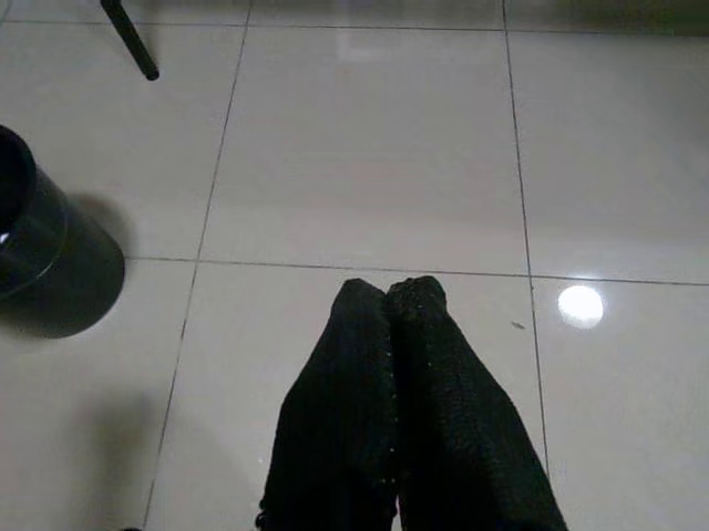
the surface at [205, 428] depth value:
68 centimeters.
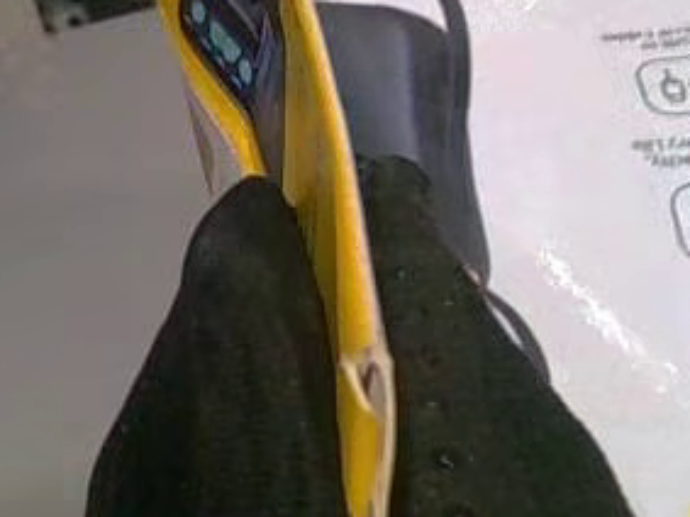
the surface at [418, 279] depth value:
7 centimeters.
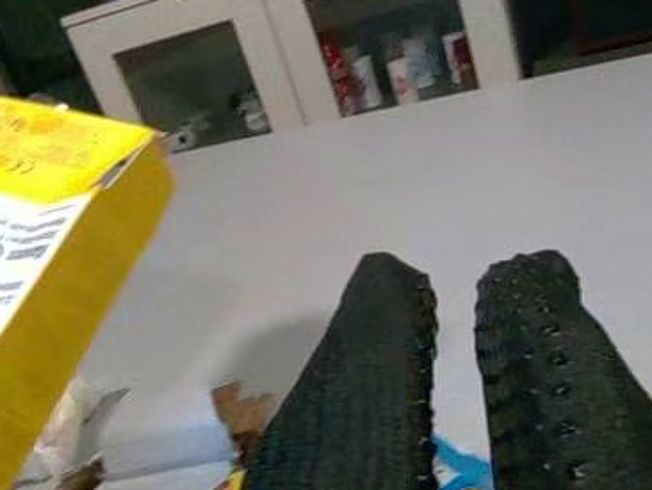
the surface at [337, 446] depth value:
6 centimeters.
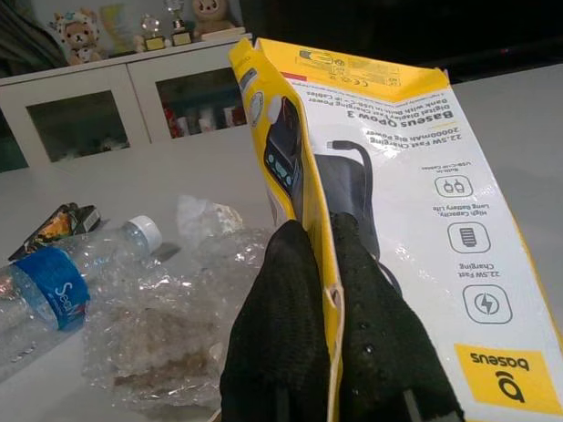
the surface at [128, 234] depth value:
27 centimeters.
